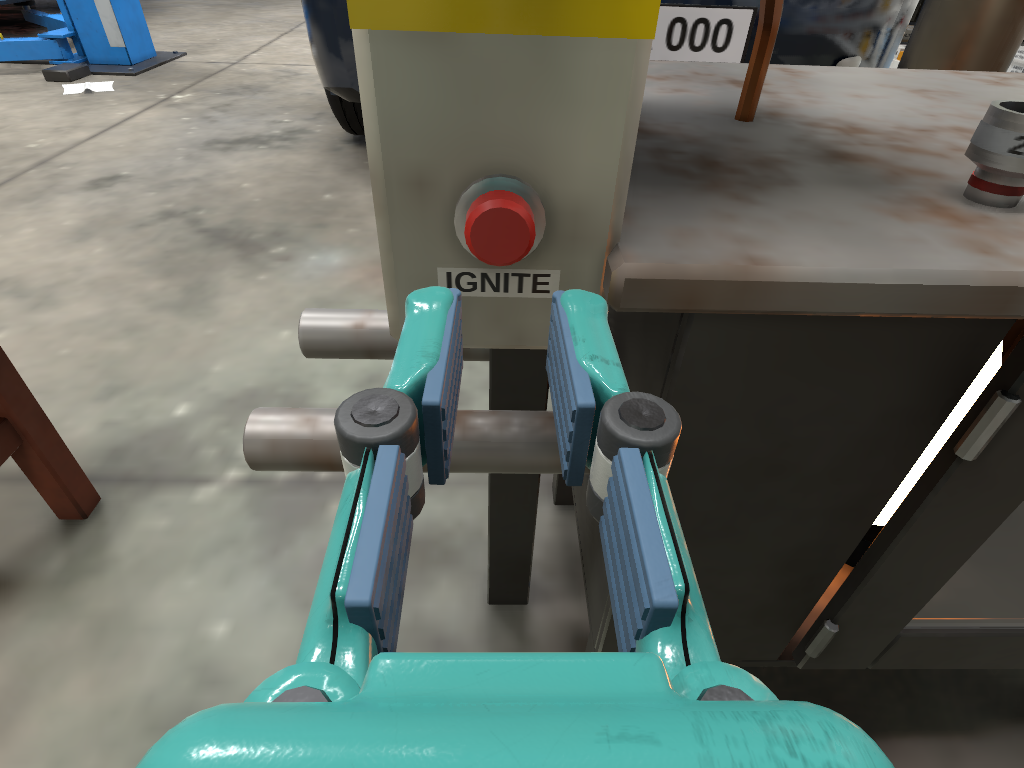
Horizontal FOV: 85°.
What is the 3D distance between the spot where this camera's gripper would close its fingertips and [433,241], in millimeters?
86

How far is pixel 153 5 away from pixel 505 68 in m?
6.59

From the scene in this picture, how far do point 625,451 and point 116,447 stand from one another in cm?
99.4

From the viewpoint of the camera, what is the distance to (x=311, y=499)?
0.80 m

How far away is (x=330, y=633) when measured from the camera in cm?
7.7

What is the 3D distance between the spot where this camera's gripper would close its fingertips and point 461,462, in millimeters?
248

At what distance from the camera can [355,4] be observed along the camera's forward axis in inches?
6.20

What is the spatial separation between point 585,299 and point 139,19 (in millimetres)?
3956

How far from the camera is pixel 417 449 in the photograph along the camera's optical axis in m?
0.11

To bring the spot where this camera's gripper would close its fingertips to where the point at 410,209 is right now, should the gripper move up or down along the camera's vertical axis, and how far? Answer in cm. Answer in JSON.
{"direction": "up", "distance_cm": 5.6}

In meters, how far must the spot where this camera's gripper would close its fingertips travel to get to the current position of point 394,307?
0.10

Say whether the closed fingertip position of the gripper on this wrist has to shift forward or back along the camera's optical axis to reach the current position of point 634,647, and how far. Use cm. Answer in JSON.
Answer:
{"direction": "back", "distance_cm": 5.2}

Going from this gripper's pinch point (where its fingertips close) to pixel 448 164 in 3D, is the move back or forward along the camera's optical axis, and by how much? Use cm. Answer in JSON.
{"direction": "forward", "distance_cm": 5.0}

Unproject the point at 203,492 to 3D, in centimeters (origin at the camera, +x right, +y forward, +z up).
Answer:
(-44.0, 80.2, -15.5)

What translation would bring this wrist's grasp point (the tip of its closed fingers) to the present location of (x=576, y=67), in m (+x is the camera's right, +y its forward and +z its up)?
(0.021, 0.032, 0.090)

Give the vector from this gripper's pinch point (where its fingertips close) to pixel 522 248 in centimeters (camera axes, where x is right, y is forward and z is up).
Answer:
(0.5, 5.4, 4.1)

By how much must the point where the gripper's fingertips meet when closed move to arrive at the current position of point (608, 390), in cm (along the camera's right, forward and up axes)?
(2.0, -2.6, -0.6)

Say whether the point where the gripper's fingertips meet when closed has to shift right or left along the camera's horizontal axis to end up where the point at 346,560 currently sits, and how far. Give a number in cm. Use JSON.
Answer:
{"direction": "left", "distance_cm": 2.2}

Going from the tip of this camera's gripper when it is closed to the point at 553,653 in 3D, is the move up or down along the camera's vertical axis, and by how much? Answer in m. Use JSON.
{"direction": "down", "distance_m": 0.034}

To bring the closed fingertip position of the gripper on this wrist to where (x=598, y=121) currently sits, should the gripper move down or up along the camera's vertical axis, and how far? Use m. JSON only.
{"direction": "up", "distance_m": 0.078}
